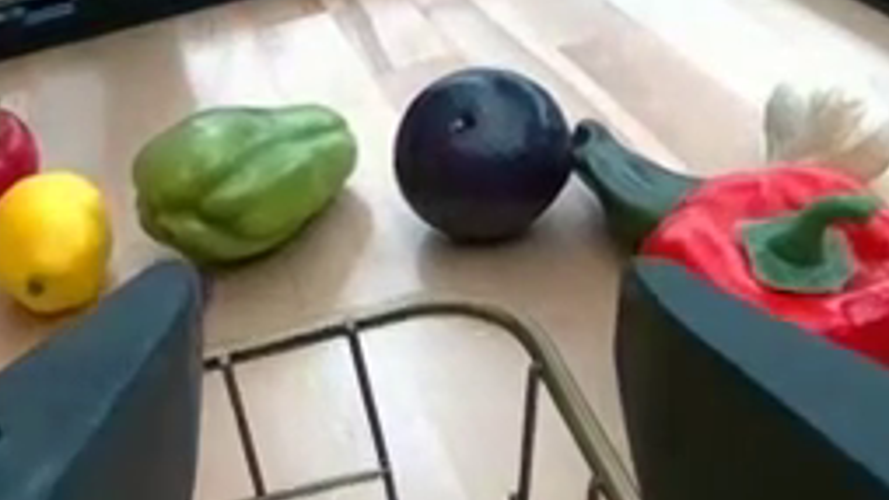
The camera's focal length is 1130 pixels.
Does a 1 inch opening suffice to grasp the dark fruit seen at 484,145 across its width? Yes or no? No
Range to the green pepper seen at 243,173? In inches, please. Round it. 17
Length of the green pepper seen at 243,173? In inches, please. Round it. 3
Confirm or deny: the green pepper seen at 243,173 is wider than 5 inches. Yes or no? No
